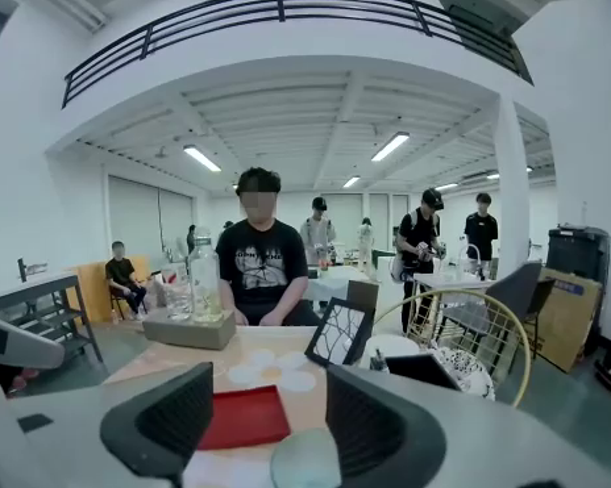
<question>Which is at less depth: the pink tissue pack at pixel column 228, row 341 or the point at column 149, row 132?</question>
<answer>I can't answer that: there isn't a pink tissue pack in the photo.</answer>
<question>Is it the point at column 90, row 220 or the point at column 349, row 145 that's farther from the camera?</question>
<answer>The point at column 349, row 145 lies farther out.</answer>
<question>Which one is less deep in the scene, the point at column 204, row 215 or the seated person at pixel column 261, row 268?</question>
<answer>The seated person at pixel column 261, row 268 is closer to the camera.</answer>
